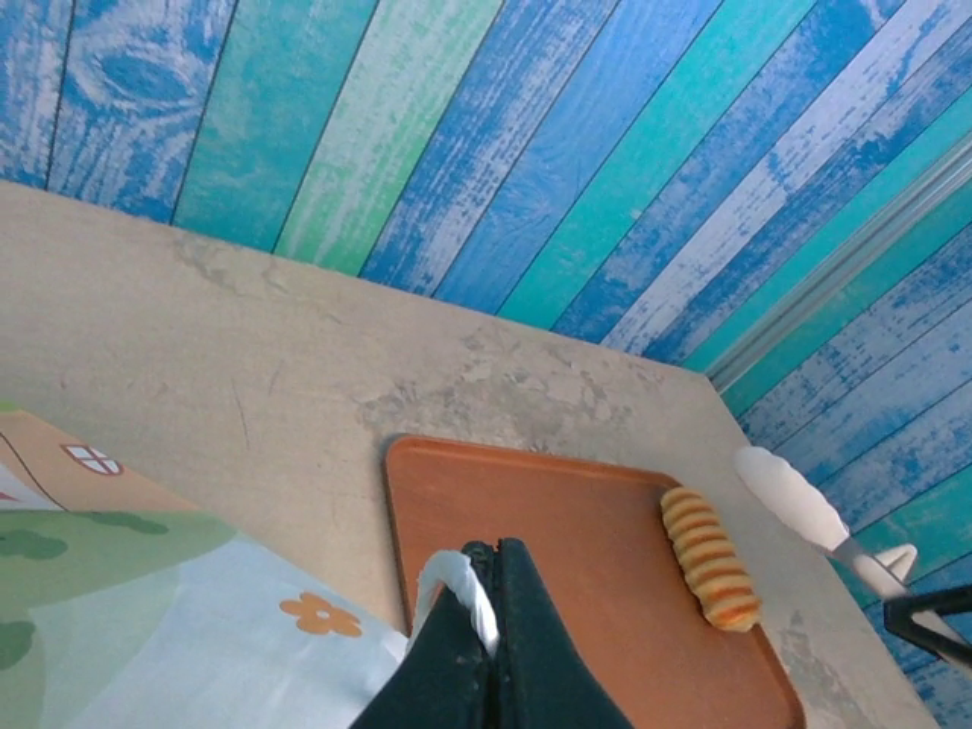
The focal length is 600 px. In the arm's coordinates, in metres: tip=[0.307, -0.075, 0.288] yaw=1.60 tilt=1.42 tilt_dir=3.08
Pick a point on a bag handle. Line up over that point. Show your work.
Bag handle: pixel (451, 586)
Going straight down, the gripper lands: below the image
Offset right in the image: about -0.012 m
Offset up in the image: about -0.013 m (measured in the arm's xy plane; from this camera angle, the point appears above the landing spot)
Image right, in the arm's axes = (cos(yaw), sin(yaw)) = (cos(1.60), sin(1.60)) = (-0.029, 1.000)
Image up, in the arm's axes = (-sin(yaw), cos(yaw)) = (-1.000, -0.029)
Move = offset right * image right + offset up * image up = -0.012 * (-0.029, 1.000) + (-0.013) * (-1.000, -0.029) = (0.013, -0.012) m
Target = tip + move = (0.307, -0.075) + (0.013, -0.012) = (0.320, -0.087) m
Length of the move = sqrt(0.013^2 + (-0.012)^2) = 0.018 m
Lined up before the move (within 0.02 m)? 0.018 < 0.02, so yes
